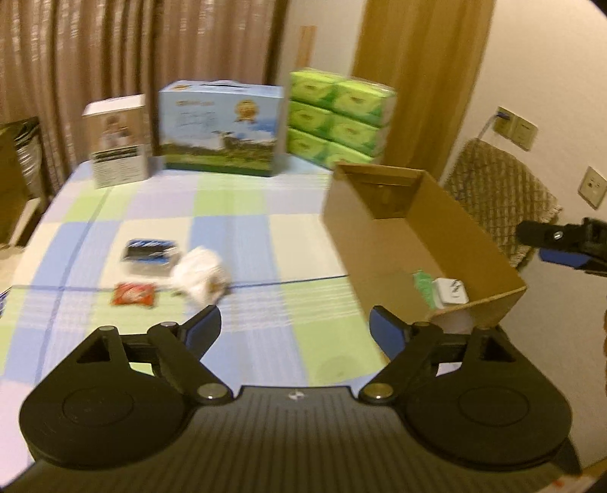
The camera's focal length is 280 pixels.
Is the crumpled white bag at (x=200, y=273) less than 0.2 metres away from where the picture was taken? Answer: Nope
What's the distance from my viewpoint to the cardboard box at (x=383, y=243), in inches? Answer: 13.4 inches
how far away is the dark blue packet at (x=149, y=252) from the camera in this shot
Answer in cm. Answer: 37.6 centimetres
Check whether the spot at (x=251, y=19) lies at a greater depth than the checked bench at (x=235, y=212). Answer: Yep
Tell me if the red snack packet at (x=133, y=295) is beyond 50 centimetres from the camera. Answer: Nope
